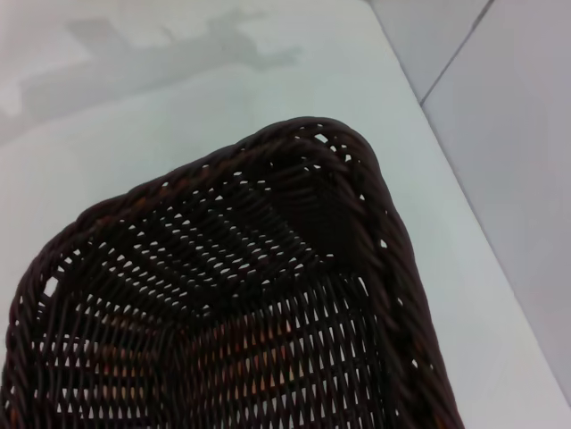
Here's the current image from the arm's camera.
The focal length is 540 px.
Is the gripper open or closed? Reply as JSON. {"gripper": "not visible"}
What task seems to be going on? The camera is held over a dark woven basket, perhaps to put something in it or take something out, but the exact task isn't clear.
Compute the depth of the table at <135, 117> in camera coordinates. around 53.9 cm
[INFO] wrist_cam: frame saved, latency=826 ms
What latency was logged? The logged latency was 826 ms.
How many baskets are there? Just one
